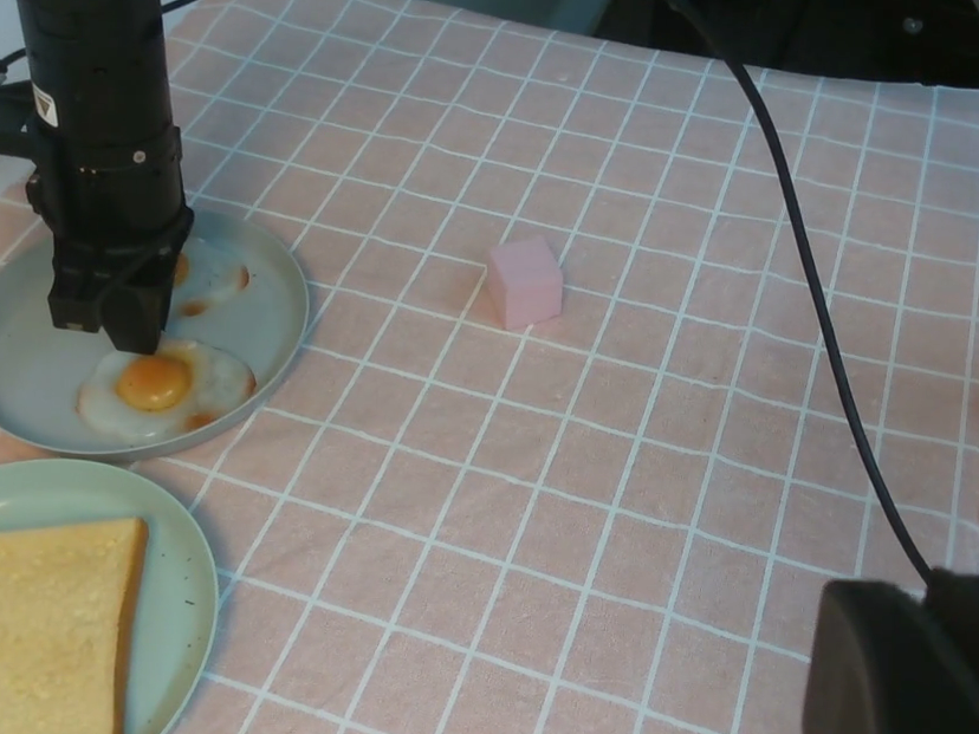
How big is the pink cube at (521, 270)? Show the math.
Real size: about 5.1 cm
Opposite edges: (511, 241), (538, 320)
Size in the image = sqrt((538 - 511)^2 + (320 - 241)^2) = 83 px
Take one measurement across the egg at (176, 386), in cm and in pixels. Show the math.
Real size: about 9.5 cm
Opposite edges: (77, 412), (249, 368)
Size in the image = sqrt((249 - 77)^2 + (412 - 368)^2) = 178 px
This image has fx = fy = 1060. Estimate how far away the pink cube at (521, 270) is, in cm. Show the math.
Depth = focal length * real size / size in the image = 1060 * 5.1 / 83 = 65.1 cm
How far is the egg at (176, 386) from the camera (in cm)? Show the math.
Depth = focal length * real size / size in the image = 1060 * 9.5 / 178 = 56.6 cm
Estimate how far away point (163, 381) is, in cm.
59.4
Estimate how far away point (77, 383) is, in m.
0.606
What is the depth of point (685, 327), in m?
0.647
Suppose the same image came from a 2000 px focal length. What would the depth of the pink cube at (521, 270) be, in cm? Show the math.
Depth = focal length * real size / size in the image = 2000 * 5.1 / 83 = 122.9 cm
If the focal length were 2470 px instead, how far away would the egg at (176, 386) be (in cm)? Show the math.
Depth = focal length * real size / size in the image = 2470 * 9.5 / 178 = 131.8 cm
